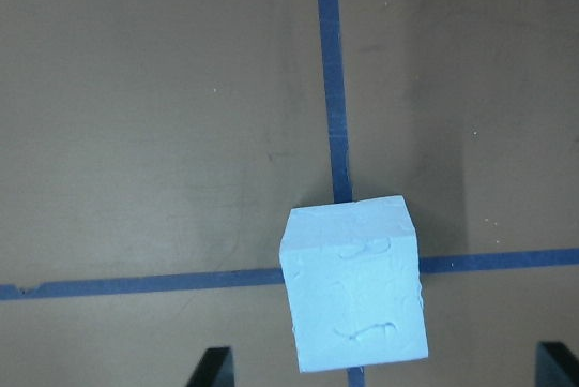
**Which way, and how far, should the hand shift sideways to be centered on the block? In cm, please. Leave out the unit. Count right as positive.**
-1.0

**Given the gripper's current pointing direction, how far ahead of the fingertips is the block? In cm, please. Leave out the unit.**
5.5

**The block - up or down from the gripper's centerline in the wrist image?**
up

